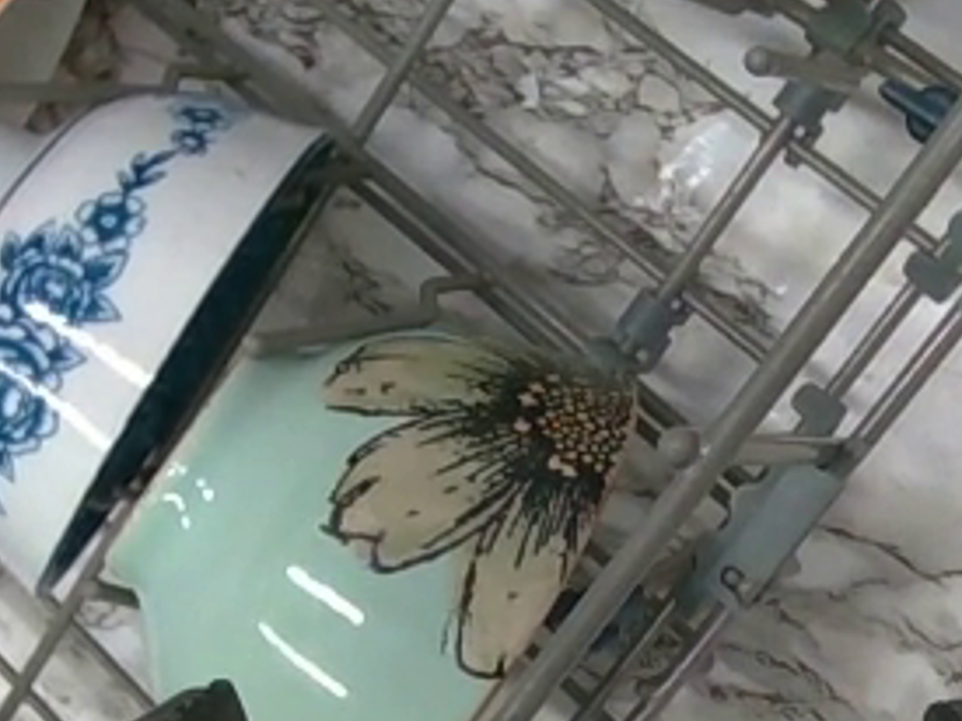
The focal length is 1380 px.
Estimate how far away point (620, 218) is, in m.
0.346
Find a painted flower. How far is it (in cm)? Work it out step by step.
Position in the image: (494, 463)
Edges: (353, 452), (581, 543)
Span in the image = √((581 − 353)² + (543 − 452)²) = 245 px
Actual span ≈ 4.1 cm
Distance = focal length × actual span / span in the image = 1380 × 4.1 / 245 = 23.1 cm
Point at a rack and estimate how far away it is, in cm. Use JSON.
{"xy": [946, 141], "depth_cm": 16.0}
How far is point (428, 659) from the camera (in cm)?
21.9
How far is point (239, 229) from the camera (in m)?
0.253
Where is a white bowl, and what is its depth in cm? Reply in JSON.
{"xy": [99, 264], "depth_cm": 24.7}
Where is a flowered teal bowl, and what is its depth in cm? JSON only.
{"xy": [372, 516], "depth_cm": 22.4}
